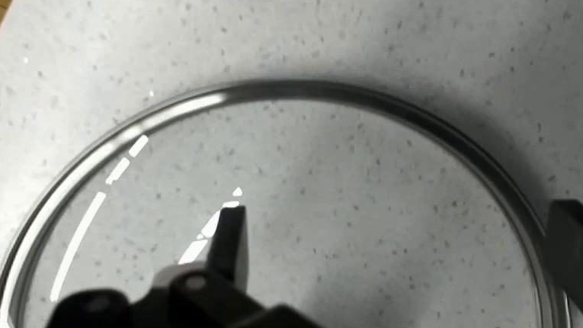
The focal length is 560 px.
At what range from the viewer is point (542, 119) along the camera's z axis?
26.3cm

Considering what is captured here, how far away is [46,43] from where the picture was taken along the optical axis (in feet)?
0.796

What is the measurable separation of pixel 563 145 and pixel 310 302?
0.470 feet

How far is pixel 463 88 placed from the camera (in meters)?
0.257

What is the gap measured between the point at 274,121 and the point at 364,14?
63mm

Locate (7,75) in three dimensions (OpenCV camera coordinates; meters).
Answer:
(-0.125, -0.039, 0.244)

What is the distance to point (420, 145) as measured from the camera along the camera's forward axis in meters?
0.262

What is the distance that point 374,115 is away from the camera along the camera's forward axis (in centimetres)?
25.7

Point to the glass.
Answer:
[333,199]

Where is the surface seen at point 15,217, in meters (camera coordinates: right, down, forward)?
(-0.128, 0.025, 0.258)

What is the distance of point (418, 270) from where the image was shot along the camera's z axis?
27.4cm

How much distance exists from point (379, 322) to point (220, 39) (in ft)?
0.515

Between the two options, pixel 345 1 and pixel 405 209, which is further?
pixel 405 209

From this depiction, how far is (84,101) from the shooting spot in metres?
0.248

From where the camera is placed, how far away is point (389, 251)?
271 millimetres

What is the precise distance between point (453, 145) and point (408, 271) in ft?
0.215

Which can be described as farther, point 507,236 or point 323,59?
point 507,236
